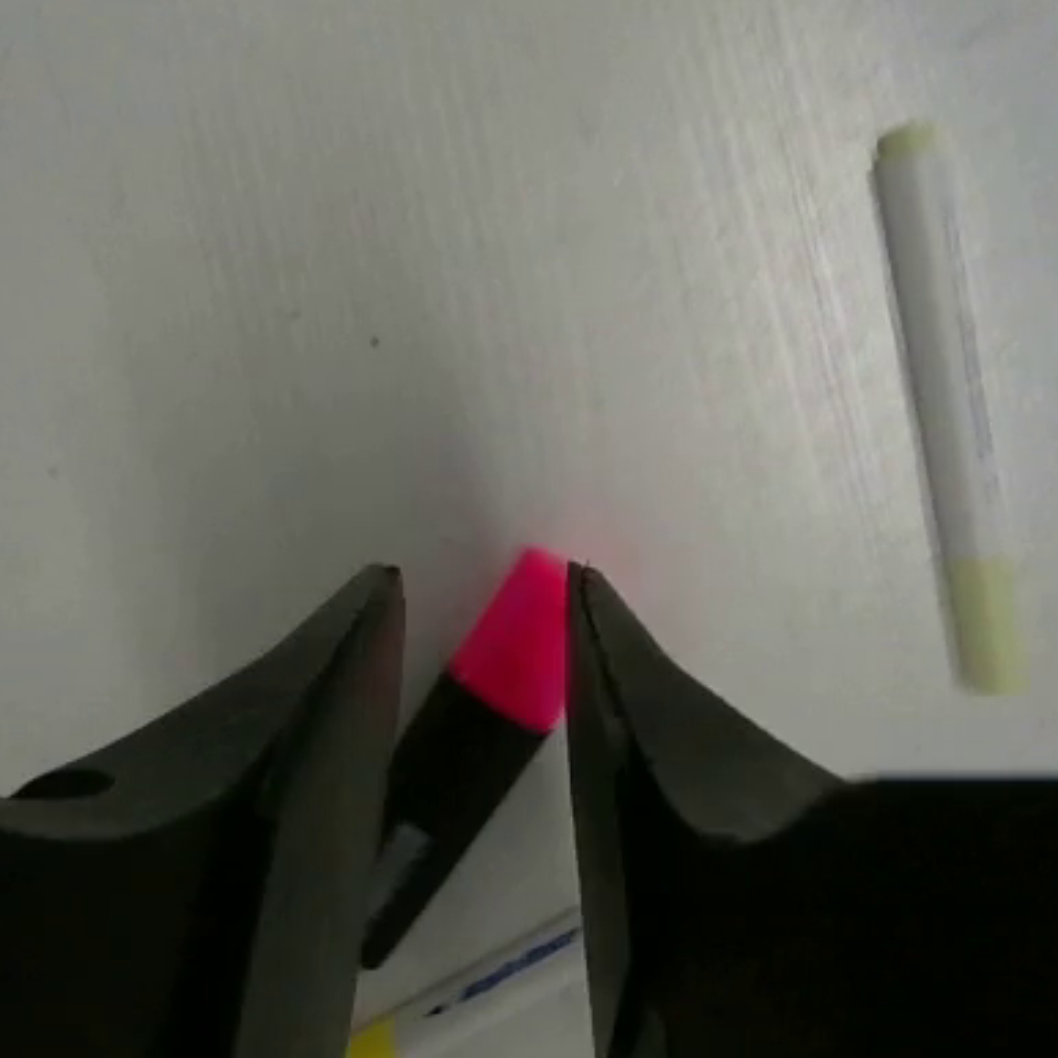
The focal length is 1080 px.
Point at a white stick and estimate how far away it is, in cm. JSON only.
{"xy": [930, 291], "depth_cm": 23.0}
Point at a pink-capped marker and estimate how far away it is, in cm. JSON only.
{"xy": [491, 708], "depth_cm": 23.4}
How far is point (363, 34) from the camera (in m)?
0.237
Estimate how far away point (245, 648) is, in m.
0.253
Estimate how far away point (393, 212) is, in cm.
24.0
